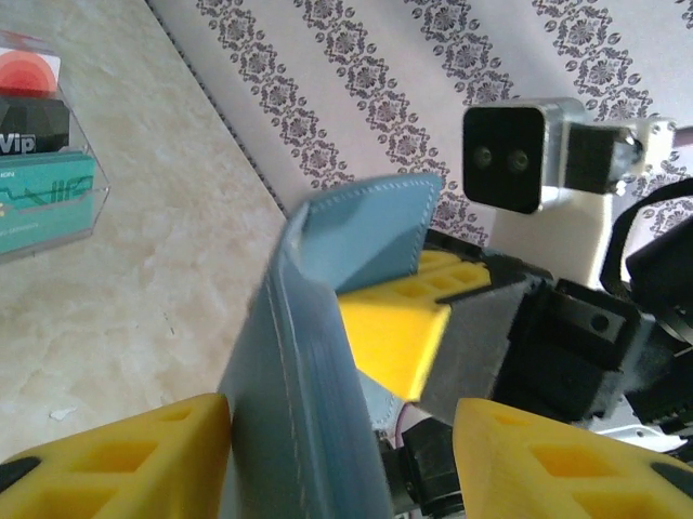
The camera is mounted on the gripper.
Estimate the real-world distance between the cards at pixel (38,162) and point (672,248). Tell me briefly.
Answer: roughly 35.5 centimetres
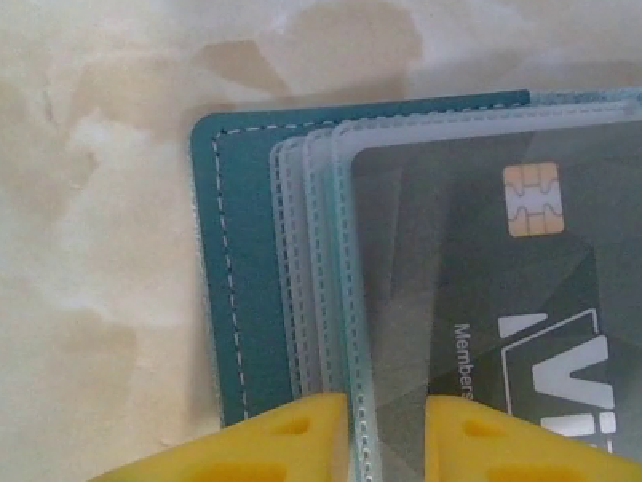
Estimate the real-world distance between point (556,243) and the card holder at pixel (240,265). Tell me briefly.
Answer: roughly 4.9 centimetres
